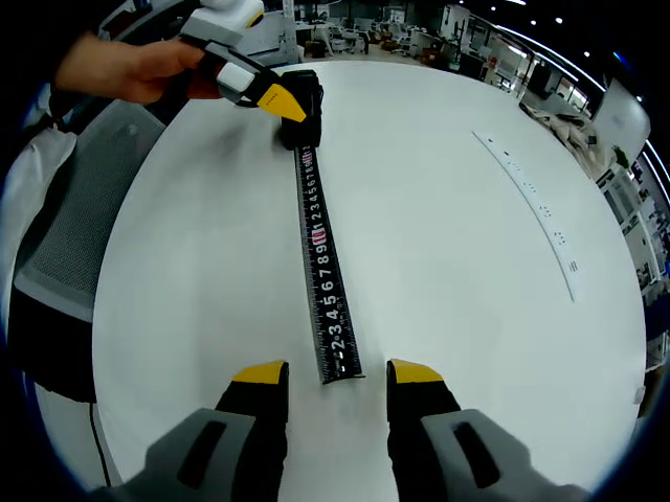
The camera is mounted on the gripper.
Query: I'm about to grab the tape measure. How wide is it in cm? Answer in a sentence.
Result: The breadth of the tape measure is about 2.5 cm.
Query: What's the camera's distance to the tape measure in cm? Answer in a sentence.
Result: From the lens, the tape measure is about 12.4 cm away.
